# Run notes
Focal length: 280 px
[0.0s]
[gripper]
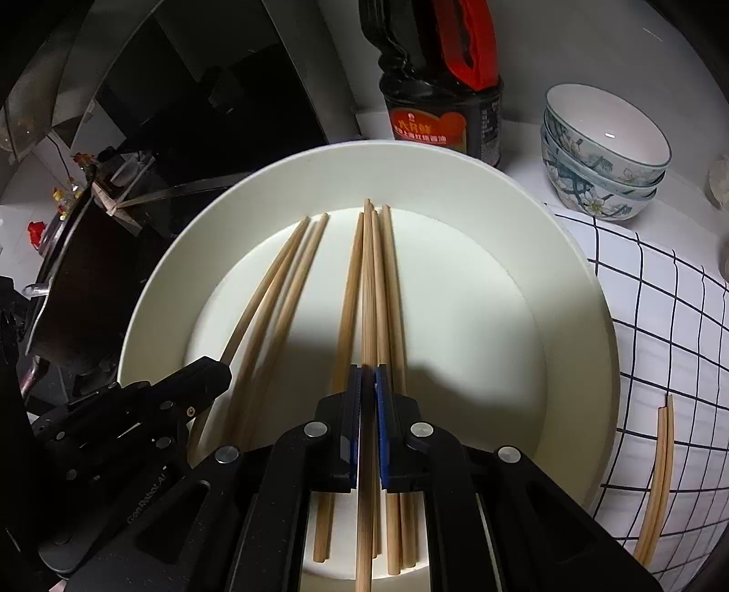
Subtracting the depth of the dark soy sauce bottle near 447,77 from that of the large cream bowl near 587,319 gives -4 centimeters.
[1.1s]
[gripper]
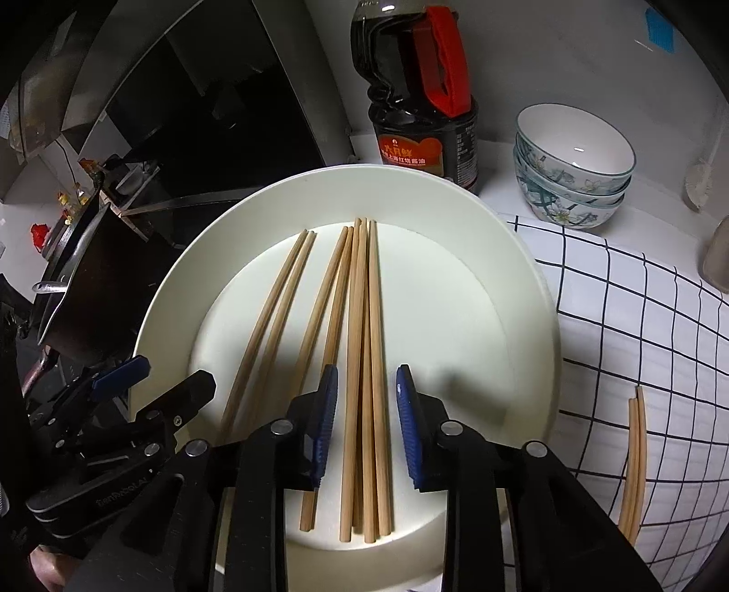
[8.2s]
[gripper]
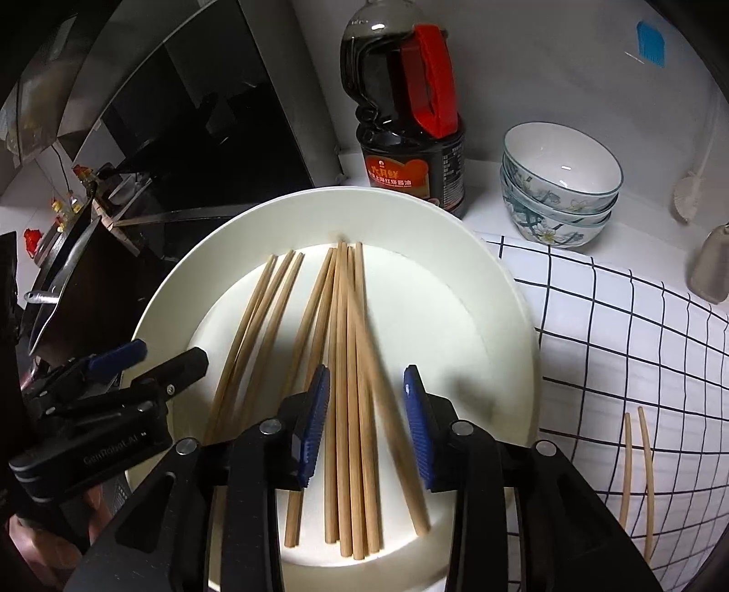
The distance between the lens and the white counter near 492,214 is 27 centimeters.
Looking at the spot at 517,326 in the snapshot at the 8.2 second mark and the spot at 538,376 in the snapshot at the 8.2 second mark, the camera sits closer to the spot at 538,376 in the snapshot at the 8.2 second mark.
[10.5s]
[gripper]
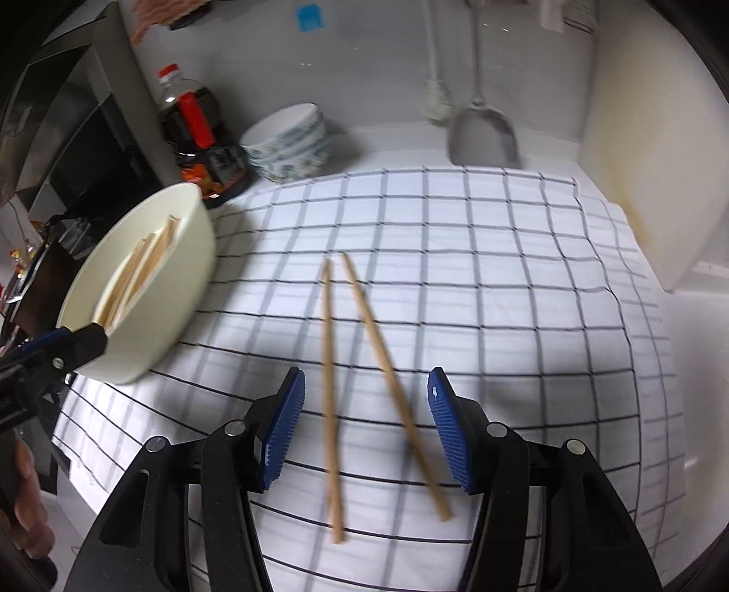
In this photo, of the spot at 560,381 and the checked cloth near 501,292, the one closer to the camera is the spot at 560,381.
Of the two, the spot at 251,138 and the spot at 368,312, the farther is the spot at 251,138.
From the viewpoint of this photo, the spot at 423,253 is 25 centimeters away.
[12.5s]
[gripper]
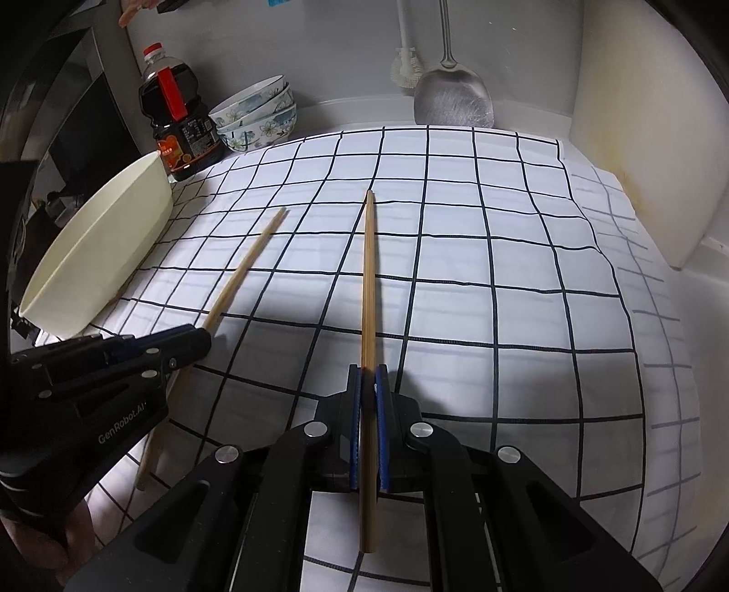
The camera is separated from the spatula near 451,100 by 23 centimeters.
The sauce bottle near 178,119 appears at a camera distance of 27 centimeters.
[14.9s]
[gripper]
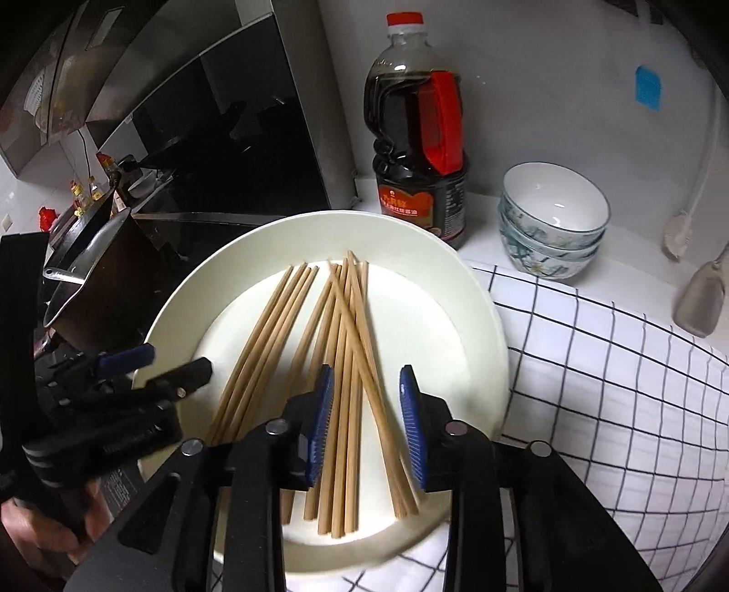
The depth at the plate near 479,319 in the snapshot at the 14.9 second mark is 18 centimeters.
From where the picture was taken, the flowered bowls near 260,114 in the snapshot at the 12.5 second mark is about 26 centimeters away.
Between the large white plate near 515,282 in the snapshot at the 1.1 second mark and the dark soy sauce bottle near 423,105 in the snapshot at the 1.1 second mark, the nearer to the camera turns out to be the large white plate.
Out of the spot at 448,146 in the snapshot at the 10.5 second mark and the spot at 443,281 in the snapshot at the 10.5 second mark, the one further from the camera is the spot at 448,146 in the snapshot at the 10.5 second mark.
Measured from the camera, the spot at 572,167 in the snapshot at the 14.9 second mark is 23 centimeters away.
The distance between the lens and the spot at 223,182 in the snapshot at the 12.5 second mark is 28 centimeters.
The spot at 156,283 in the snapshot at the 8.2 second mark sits 30 centimeters from the camera.
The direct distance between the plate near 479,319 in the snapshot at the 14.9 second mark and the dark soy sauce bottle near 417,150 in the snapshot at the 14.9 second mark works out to 16 centimeters.
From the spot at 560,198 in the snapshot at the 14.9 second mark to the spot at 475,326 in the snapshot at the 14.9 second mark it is 18 centimeters.
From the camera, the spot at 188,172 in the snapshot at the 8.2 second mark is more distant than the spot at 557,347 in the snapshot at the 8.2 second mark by 15 centimeters.
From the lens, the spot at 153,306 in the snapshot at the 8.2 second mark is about 19 centimeters away.
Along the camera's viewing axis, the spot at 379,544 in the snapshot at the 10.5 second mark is 13 centimeters out.
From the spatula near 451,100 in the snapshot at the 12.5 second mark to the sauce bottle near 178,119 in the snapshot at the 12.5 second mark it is 38 centimeters.
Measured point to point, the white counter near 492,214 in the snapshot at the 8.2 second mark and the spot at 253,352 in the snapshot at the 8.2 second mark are 27 centimeters apart.
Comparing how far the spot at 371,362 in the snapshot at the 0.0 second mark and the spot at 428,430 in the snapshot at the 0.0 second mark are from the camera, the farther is the spot at 371,362 in the snapshot at the 0.0 second mark.
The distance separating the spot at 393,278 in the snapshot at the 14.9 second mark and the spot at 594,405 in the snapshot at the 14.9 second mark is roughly 23 centimeters.
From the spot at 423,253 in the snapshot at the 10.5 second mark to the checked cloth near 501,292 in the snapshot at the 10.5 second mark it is 8 centimeters.
